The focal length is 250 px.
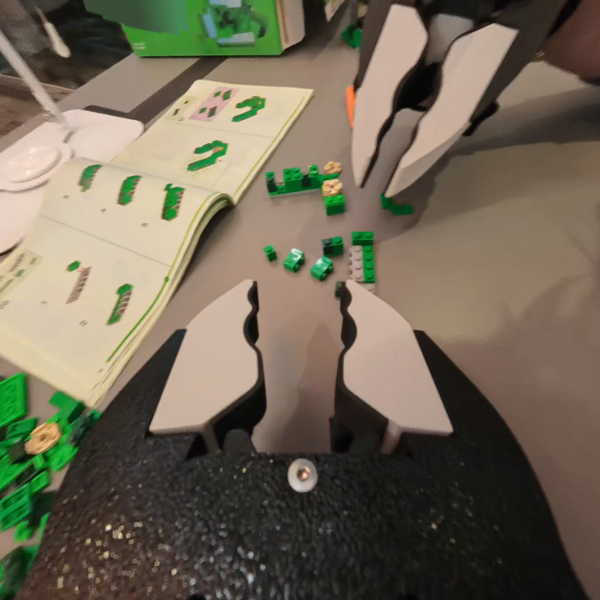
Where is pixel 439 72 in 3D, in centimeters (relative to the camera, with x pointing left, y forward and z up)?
(-7.8, 14.1, 12.7)

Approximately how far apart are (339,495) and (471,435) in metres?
0.036

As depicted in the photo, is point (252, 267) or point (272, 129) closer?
point (252, 267)

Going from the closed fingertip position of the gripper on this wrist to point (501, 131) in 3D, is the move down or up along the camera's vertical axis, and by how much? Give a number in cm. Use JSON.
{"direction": "up", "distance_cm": 15.6}

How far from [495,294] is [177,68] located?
1.729 feet

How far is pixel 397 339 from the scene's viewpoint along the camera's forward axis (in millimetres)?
88

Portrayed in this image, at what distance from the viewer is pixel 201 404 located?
2.63 inches

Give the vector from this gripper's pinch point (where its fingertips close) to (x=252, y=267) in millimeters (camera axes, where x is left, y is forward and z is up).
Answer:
(39, 61, 18)

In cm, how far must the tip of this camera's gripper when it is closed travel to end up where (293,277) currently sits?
5.3

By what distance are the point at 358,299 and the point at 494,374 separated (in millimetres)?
109

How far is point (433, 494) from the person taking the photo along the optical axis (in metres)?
0.047

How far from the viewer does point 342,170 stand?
0.808ft

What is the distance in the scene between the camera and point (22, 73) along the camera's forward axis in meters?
0.276

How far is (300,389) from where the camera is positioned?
0.520ft

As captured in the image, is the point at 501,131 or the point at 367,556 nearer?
the point at 367,556

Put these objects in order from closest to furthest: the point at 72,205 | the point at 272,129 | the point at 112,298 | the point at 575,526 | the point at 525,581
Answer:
the point at 525,581 → the point at 575,526 → the point at 112,298 → the point at 72,205 → the point at 272,129

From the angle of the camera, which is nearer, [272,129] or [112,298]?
[112,298]

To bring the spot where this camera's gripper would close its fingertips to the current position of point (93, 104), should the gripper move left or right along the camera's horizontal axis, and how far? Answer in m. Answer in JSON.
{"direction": "left", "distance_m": 0.302}

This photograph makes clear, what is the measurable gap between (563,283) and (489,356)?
0.079 m

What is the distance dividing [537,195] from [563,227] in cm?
3.5

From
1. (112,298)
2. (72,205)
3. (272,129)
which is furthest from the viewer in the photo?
(272,129)

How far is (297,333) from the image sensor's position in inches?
6.91

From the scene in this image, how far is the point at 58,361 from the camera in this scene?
0.601 ft

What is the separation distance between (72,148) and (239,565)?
446mm

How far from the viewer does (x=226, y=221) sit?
9.13 inches

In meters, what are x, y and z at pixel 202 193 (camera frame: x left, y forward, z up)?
(0.083, 0.216, 0.092)

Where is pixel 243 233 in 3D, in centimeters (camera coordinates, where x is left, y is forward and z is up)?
(5.0, 22.3, 5.9)
